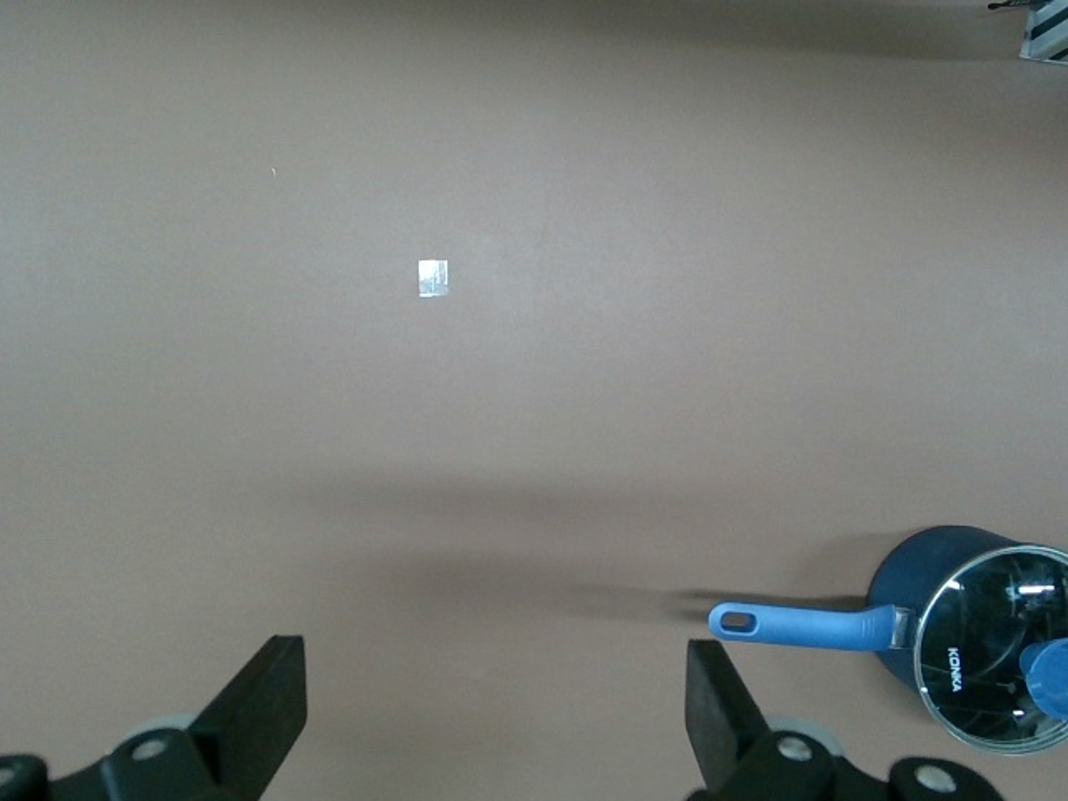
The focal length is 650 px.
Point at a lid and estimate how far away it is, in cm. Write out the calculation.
Location: (1003, 604)
Edge pixels: (991, 553), (991, 748)
Apparent span = 748 - 553 = 195 px
Real span ≈ 15.3 cm
Depth = focal length × real span / apparent span = 650 × 15.3 / 195 = 51.0 cm
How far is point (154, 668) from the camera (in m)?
0.566
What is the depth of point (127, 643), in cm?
56.4
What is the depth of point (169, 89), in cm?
53.0
